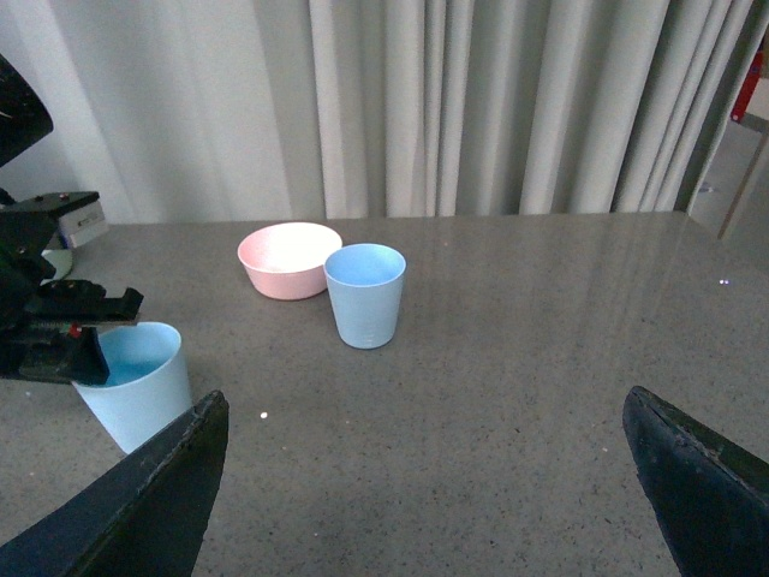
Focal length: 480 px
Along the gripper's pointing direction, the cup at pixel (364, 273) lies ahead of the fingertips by 36 centimetres.
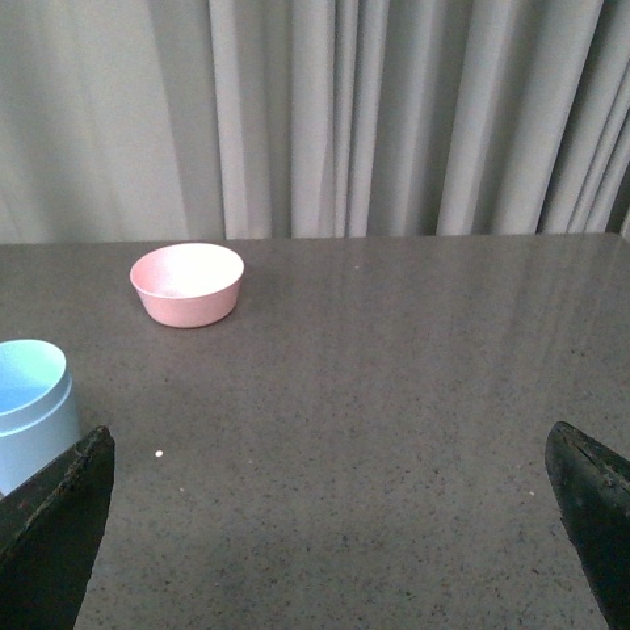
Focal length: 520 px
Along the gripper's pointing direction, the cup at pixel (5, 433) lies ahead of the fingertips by 16 centimetres.
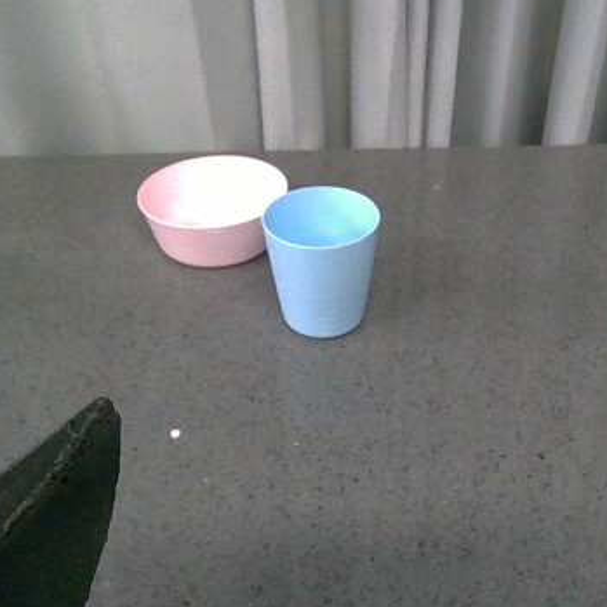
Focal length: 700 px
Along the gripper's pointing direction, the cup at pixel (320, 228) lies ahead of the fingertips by 36 centimetres.
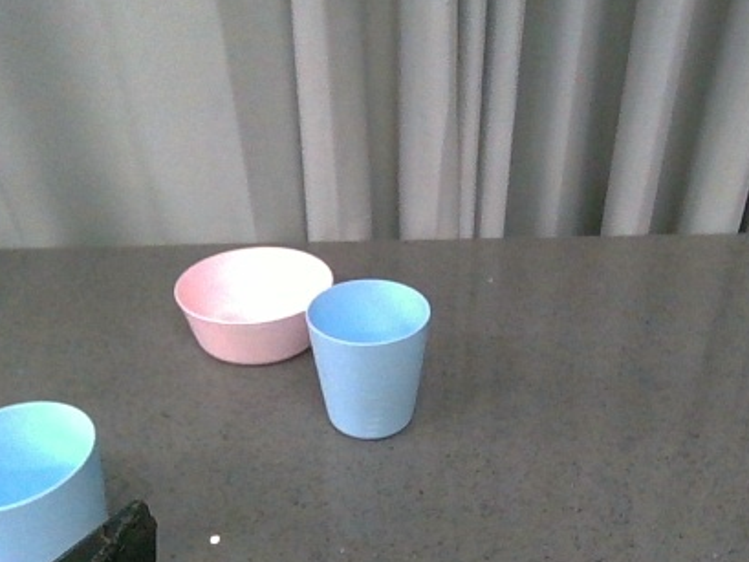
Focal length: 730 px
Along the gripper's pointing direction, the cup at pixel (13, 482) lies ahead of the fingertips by 22 centimetres.
